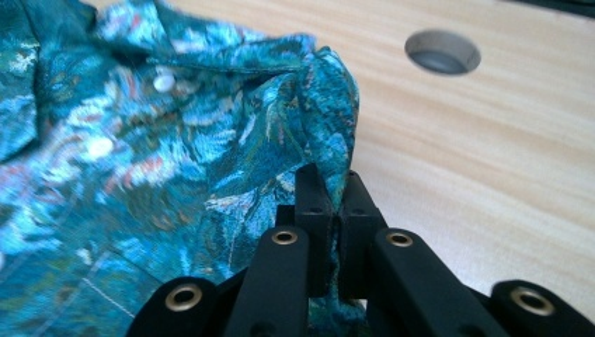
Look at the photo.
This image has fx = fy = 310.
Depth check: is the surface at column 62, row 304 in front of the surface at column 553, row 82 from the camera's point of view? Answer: yes
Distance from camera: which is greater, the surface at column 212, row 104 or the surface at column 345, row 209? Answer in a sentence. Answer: That's the surface at column 212, row 104.
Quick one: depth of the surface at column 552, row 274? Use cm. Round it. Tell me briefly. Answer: Estimated at 13cm.
